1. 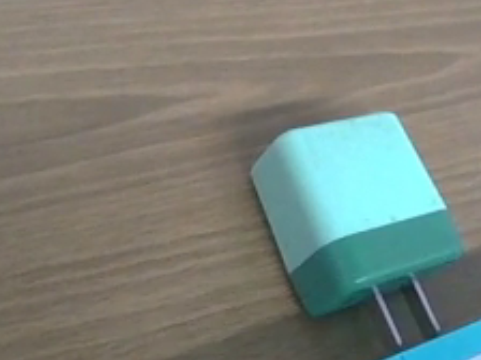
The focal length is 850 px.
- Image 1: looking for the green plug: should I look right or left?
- Right.
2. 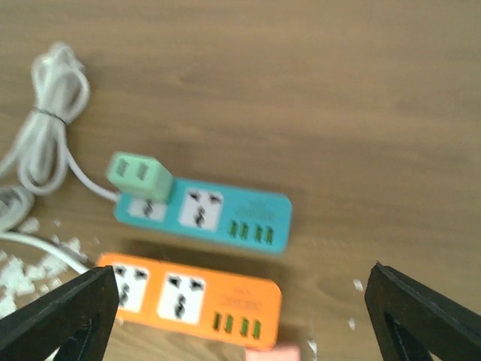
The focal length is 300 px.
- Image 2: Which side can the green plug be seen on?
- Left.
